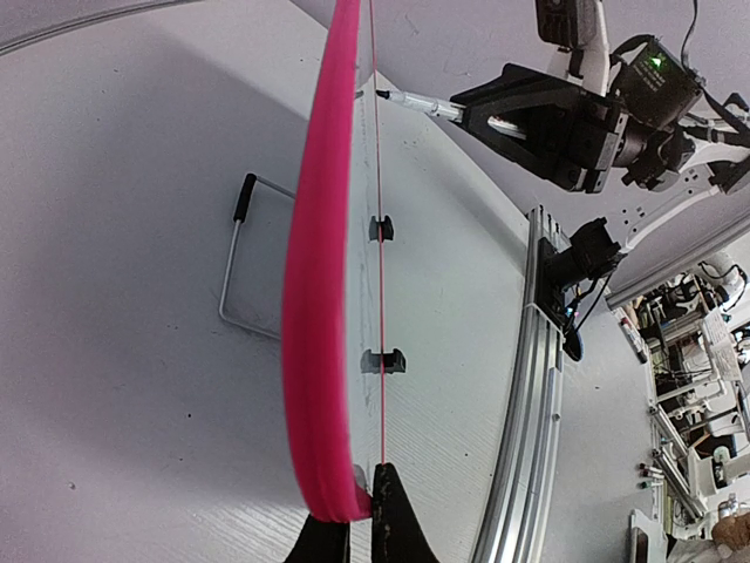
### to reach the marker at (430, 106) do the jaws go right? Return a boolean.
True

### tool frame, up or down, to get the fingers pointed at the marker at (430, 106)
Up.

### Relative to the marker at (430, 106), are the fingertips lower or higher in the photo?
Lower.

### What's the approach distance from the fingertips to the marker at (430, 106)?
About 152 mm.

